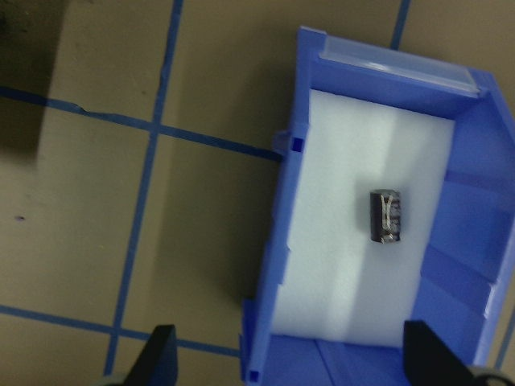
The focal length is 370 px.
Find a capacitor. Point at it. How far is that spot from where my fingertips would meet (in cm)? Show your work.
Where the fingertips would meet: at (287, 330), depth: about 16.0 cm
Capacitor: at (385, 200), depth: about 40.7 cm
Forward = object depth - fingertip depth = 40.7 - 16.0 = 24.7 cm
Right of the fingertips: about 12.3 cm
Down from the fingertips: about -4.9 cm
Straight-line distance = sqrt(forward^2 + right^2 + down^2) = sqrt(24.7^2 + 12.3^2 + (-4.9)^2) = 28.0 cm
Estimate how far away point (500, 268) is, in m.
0.329
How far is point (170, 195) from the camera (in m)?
0.418
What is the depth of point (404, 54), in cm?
37.2
